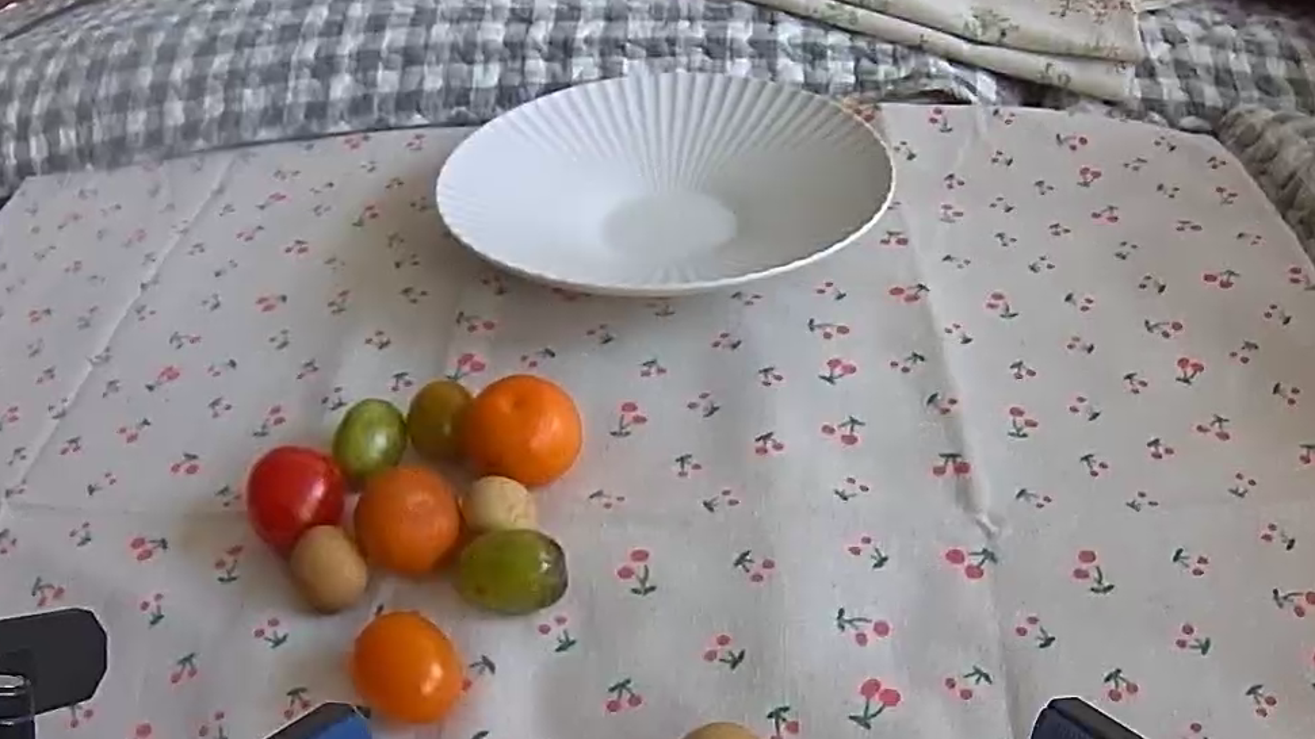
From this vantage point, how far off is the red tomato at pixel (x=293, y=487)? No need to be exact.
approx. 0.33 metres

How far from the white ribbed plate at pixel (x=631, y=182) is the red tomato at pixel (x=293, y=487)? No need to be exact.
approx. 0.25 metres

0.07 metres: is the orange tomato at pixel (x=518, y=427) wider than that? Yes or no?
no

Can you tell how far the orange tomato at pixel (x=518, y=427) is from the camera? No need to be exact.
approx. 0.35 metres

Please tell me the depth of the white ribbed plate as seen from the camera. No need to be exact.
approx. 0.50 metres

